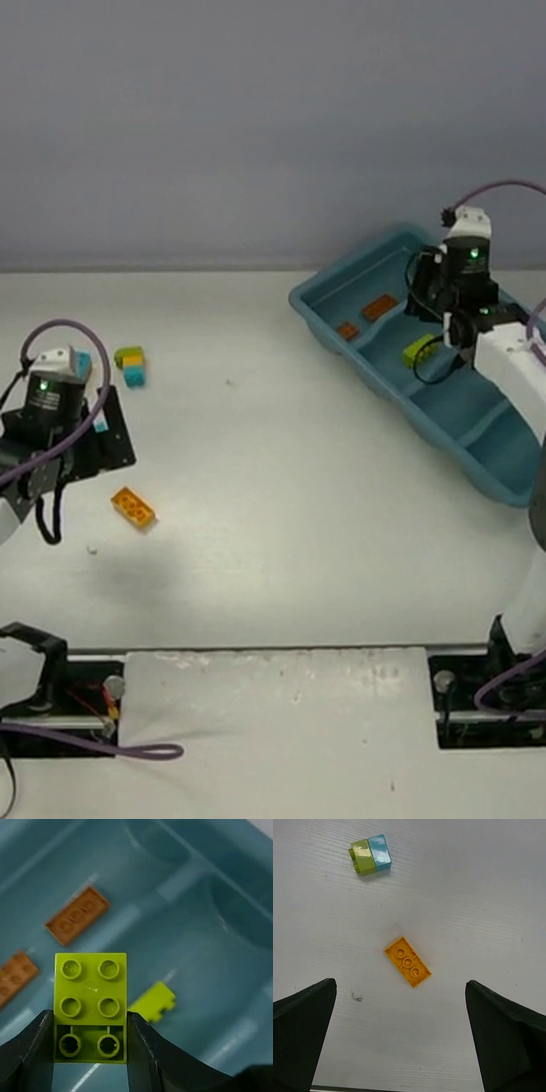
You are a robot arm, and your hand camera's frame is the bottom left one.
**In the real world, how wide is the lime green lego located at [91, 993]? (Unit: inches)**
Something like 1.2 inches.

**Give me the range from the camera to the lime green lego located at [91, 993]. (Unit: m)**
0.136 metres from the camera.

